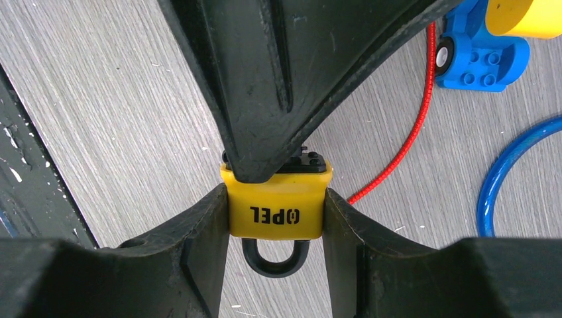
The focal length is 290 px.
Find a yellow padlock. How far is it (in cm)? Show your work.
Pixel: (276, 207)
Endpoints: (229, 204), (324, 197)
Size in pixels = √((324 − 229)² + (204 − 197)²) = 95 px
True size ≈ 4.2 cm
Depth = focal length × true size / size in pixels = 290 × 4.2 / 95 = 12.8 cm
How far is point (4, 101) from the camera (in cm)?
23.5
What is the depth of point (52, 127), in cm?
24.1
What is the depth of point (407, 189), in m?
0.260
